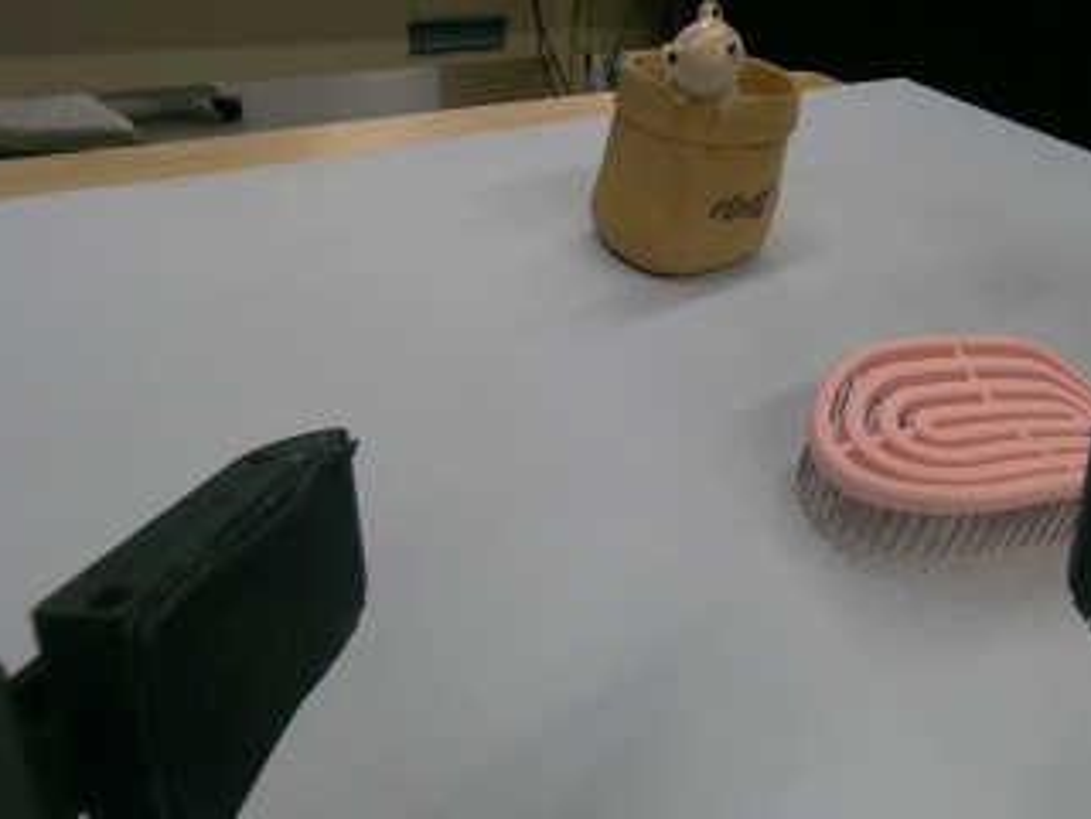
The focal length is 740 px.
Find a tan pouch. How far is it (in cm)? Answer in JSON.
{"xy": [683, 192], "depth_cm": 30.1}
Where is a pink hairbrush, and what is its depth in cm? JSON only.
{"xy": [952, 418], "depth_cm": 22.0}
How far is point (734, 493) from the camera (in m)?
0.230
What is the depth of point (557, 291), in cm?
30.7
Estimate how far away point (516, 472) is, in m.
0.224
